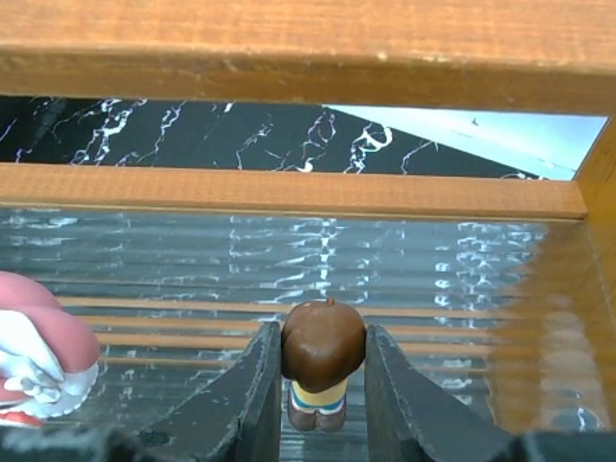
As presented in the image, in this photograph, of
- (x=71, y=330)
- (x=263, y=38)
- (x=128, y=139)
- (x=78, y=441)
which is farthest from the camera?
(x=128, y=139)

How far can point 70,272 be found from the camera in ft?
0.710

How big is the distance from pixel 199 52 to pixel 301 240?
6.25 inches

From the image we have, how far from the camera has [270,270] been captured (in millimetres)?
219

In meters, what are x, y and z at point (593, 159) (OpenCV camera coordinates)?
(0.114, -0.029, 0.214)

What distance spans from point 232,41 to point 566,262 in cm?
19.3

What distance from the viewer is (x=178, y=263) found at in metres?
0.218

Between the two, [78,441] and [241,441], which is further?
[241,441]

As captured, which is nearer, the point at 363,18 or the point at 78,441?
the point at 78,441

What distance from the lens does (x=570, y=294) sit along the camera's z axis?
213 millimetres

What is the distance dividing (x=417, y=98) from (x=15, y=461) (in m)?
0.057

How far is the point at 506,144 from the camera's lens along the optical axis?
46.5cm

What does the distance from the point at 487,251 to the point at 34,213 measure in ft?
0.610

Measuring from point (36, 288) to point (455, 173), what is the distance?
1.185ft

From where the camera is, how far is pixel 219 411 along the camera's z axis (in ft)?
0.283

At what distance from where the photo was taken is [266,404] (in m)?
0.098

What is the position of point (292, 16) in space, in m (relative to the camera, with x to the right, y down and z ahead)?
(-0.002, -0.026, 0.068)

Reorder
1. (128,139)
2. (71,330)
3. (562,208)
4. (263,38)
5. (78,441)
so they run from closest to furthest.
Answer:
(78,441), (263,38), (71,330), (562,208), (128,139)

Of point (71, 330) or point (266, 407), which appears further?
point (71, 330)

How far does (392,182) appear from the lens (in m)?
0.229

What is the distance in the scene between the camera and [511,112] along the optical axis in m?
0.070

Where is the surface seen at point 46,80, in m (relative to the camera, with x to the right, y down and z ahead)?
(-0.032, -0.019, 0.070)
